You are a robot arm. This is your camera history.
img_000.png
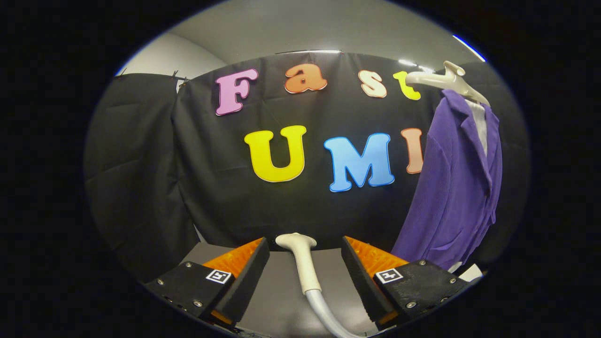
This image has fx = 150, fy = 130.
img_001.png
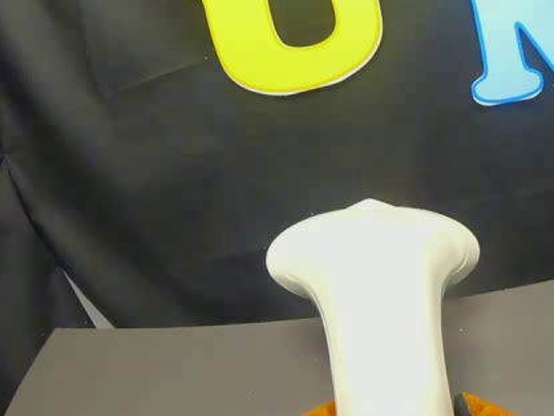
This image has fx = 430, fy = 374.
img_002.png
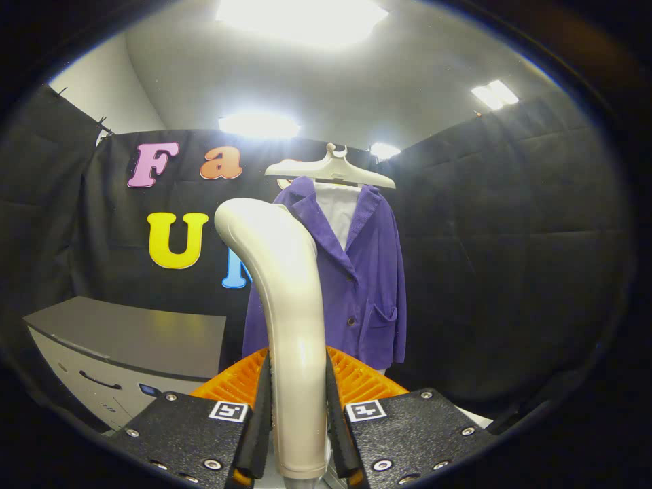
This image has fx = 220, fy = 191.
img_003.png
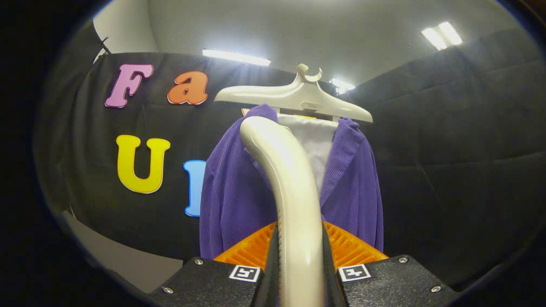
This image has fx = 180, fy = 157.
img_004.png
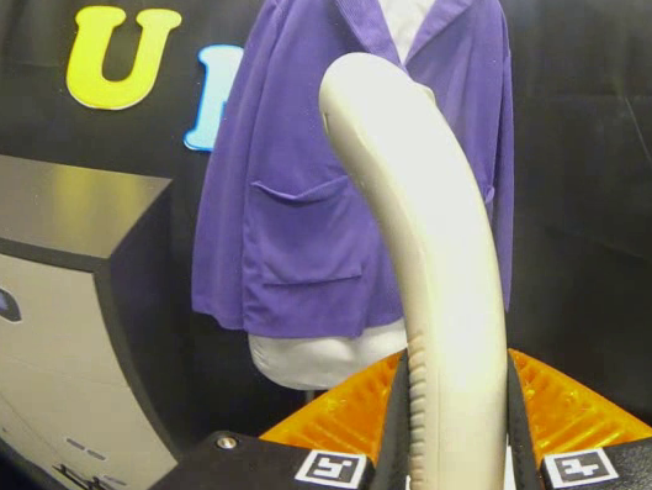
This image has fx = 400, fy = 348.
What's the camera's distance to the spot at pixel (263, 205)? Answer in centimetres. 44.7 cm
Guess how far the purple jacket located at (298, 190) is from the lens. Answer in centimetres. 44.7 cm
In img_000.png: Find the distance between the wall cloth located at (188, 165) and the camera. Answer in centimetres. 65.6 cm
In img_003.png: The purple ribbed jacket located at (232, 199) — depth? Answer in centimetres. 26.9 cm
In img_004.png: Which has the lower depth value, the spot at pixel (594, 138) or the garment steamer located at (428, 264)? The garment steamer located at (428, 264)
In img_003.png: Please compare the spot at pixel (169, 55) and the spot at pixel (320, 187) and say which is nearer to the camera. The spot at pixel (320, 187)
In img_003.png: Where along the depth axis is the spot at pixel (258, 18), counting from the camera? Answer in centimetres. 152.8 cm
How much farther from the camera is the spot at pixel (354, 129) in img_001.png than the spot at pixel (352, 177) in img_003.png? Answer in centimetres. 35.2 cm
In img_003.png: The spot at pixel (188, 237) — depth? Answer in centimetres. 69.8 cm
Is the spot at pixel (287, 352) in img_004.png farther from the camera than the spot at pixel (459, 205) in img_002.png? No
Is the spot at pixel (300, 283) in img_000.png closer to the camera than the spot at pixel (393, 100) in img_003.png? Yes
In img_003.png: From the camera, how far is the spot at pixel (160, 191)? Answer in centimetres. 69.6 cm
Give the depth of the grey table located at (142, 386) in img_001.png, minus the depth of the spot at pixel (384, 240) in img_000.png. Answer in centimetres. -52.4 cm
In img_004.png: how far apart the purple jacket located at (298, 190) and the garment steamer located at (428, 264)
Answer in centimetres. 34.4 cm
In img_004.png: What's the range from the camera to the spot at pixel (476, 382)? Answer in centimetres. 10.4 cm
